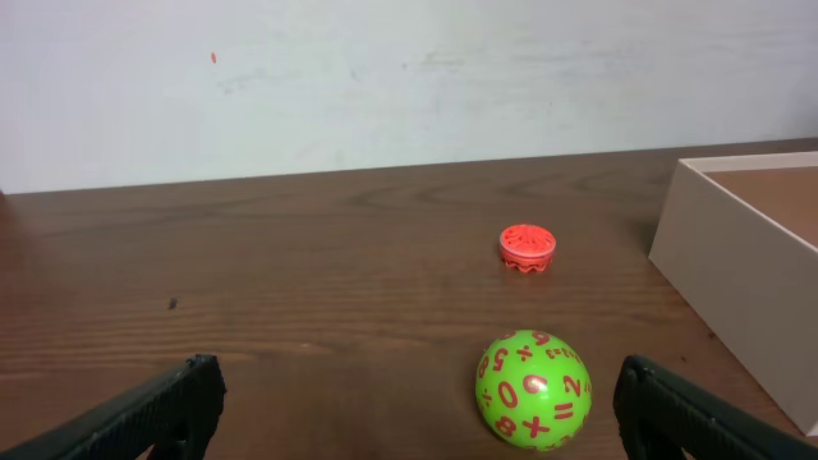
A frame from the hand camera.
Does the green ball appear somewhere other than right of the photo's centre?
no
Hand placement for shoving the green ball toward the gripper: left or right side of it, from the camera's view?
right
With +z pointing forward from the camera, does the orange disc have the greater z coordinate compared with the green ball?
yes
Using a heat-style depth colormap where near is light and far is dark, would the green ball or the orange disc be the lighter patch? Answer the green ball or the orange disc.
the green ball
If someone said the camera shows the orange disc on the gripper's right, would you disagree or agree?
agree
